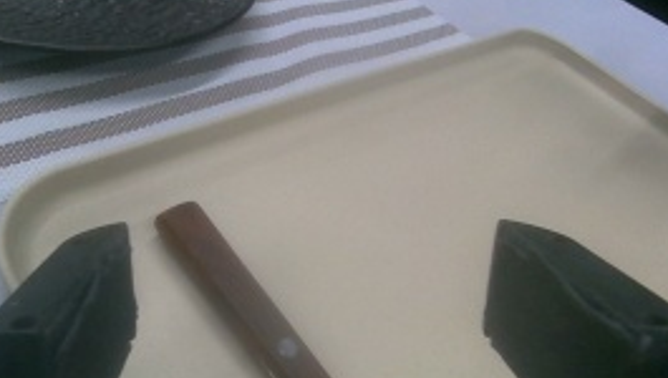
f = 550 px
- Pixel [8, 26] vs pixel [586, 167]: is the first one farther from the camera?
- No.
- I need to know: is pixel [39, 170] nearer the camera than pixel [452, 107] is?
- Yes.
- Does pixel [270, 61] lie farther from the camera than pixel [44, 182]?
- Yes.
